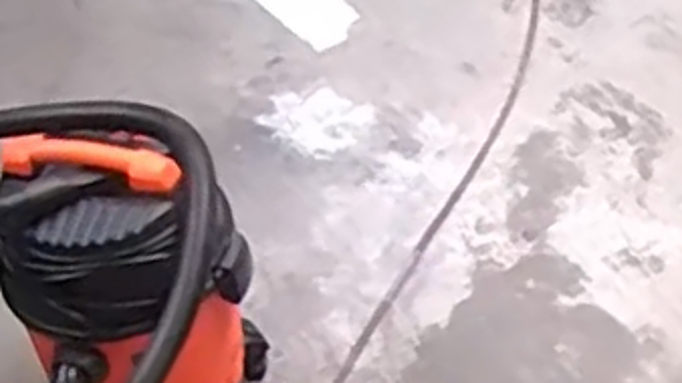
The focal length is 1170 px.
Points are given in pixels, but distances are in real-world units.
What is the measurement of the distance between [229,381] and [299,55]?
1.08m

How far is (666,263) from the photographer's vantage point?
1986 mm

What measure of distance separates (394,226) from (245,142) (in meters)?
0.39

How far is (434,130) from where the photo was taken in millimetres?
2270

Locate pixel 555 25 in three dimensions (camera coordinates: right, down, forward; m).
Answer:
(0.459, -0.356, 2.516)

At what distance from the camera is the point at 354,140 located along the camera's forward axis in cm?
229.2

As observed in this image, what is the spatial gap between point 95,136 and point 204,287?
236 millimetres

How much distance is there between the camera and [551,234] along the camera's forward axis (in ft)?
6.72

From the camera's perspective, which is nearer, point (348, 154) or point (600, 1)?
point (348, 154)

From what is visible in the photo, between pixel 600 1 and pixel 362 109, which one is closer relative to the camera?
pixel 362 109

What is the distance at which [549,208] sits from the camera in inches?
82.60

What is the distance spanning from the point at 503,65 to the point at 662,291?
2.207ft

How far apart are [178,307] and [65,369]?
0.17 meters

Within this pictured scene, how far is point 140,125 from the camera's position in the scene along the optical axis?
1464 mm

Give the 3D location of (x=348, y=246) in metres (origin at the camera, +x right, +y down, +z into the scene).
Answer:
(0.012, 0.098, 2.084)

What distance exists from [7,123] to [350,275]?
2.290 feet

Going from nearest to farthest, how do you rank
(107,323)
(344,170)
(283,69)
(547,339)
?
1. (107,323)
2. (547,339)
3. (344,170)
4. (283,69)

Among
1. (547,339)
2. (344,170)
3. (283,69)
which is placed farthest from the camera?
(283,69)

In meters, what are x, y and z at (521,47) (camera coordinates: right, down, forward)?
(0.376, -0.301, 2.452)

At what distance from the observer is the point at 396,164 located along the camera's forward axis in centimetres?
222.4

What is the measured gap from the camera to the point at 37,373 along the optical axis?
205.1cm

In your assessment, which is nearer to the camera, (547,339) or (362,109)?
(547,339)

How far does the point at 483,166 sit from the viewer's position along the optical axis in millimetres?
2172
